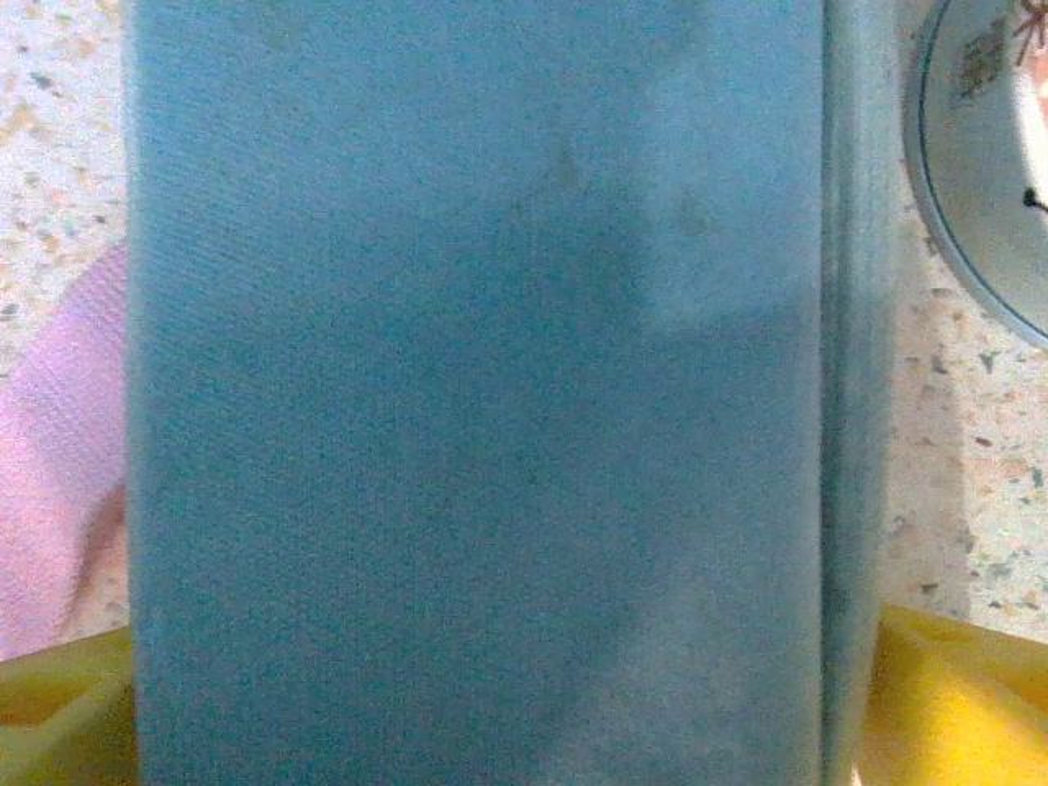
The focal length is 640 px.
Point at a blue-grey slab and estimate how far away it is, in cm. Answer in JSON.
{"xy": [475, 393], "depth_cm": 6.7}
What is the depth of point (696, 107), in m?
0.07
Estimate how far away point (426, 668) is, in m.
0.07
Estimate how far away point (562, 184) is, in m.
0.07
